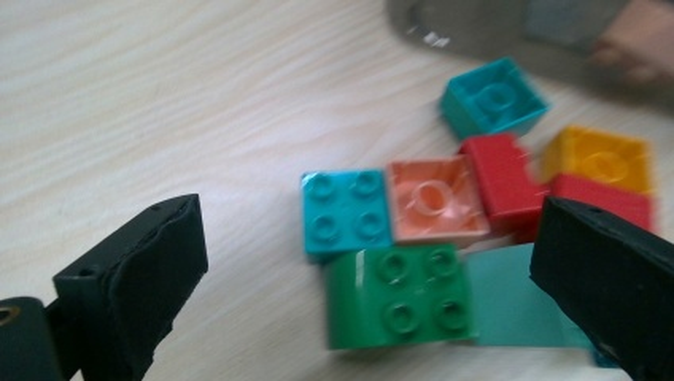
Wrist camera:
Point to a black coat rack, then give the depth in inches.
I can't tell, because I don't see any black coat rack.

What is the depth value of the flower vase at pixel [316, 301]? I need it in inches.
There isn't a flower vase in this view.

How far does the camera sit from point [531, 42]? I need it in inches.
about 7.4 in

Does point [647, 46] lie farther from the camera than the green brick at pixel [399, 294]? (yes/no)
yes

